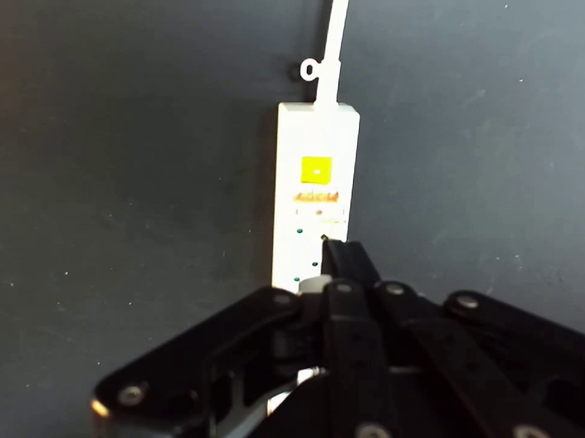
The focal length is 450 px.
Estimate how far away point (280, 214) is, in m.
0.32
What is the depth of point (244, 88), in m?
0.31
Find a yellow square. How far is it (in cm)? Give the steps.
Pixel: (316, 170)
Opposite edges: (301, 169), (331, 171)
Apparent size = sqrt((331 - 301)^2 + (171 - 169)^2) = 30 px
Actual size: about 2.0 cm
Depth = focal length * actual size / apparent size = 450 * 2.0 / 30 = 30.0 cm
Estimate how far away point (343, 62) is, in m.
0.31
